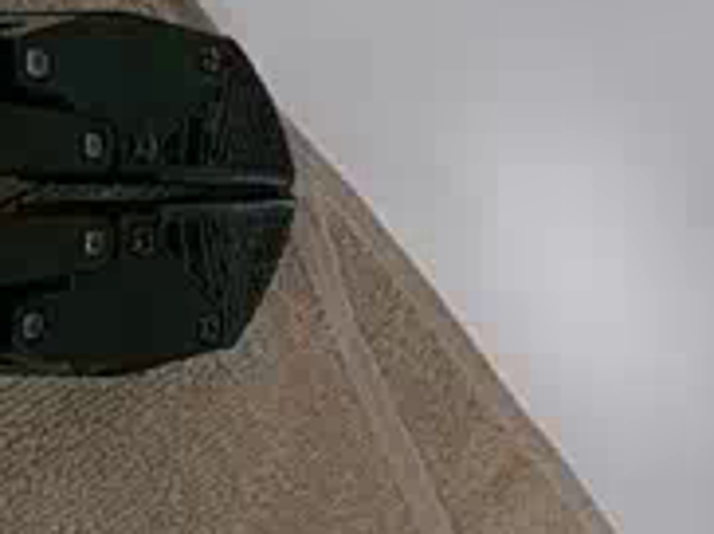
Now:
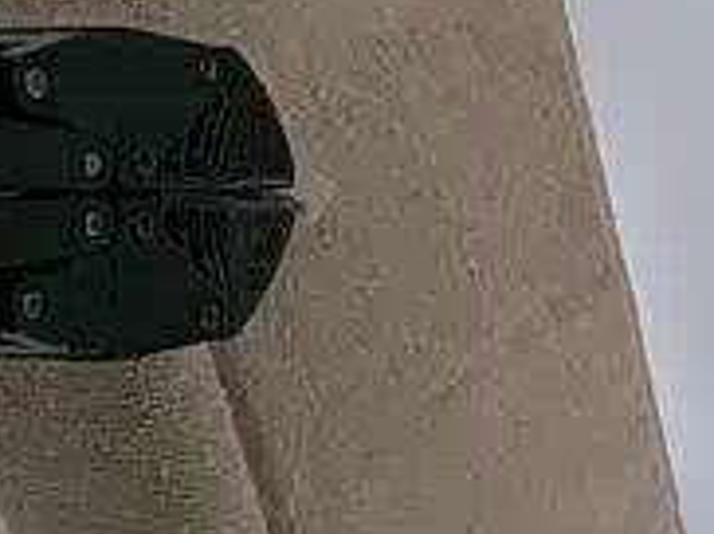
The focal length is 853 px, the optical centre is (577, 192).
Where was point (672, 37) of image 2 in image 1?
[513, 213]
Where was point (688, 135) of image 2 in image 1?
[582, 317]
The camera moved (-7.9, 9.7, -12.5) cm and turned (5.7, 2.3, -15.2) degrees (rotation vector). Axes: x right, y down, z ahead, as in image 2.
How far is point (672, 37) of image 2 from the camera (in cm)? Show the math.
Match in image 1: (513, 213)
Lens distortion: small
Corrected for the turn = (513, 213) rotated by (-5.7, -2.3, 15.2) degrees = (464, 275)
Disparity in y = 275 − 37 = 238 px
Pixels from centre = 275 − 192 = 83 px
Depth = (focal length × move down − pixels from centre × move ahead) / disparity = (853 × 9.7 − 83 × (-12.5)) / 238 = (8274.1 − (-1037.5)) / 238 = 9311.6 / 238 = 39.1 cm
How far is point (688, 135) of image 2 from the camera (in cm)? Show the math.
Match in image 1: (582, 317)
Lens distortion: small
Corrected for the turn = (582, 317) rotated by (-5.7, -2.3, 15.2) degrees = (503, 397)
Disparity in y = 397 − 135 = 262 px
Pixels from centre = 397 − 192 = 205 px
Depth = (focal length × move down − pixels from centre × move ahead) / disparity = (853 × 9.7 − 205 × (-12.5)) / 262 = (8274.1 − (-2562.5)) / 262 = 10836.6 / 262 = 41.4 cm
